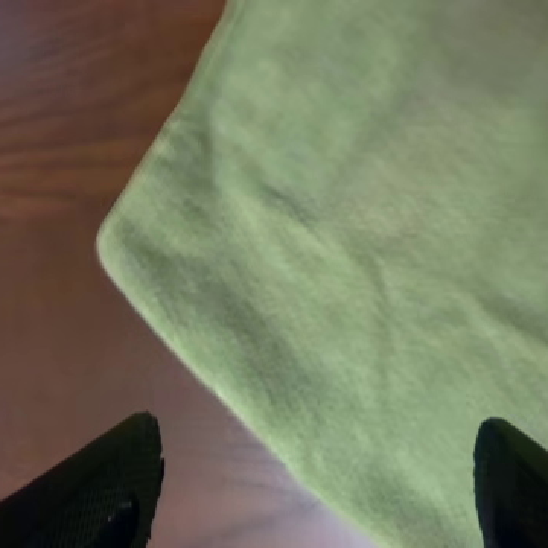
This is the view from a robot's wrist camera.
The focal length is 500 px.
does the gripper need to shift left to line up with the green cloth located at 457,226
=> no
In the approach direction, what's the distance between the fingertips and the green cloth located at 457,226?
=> 0.129m
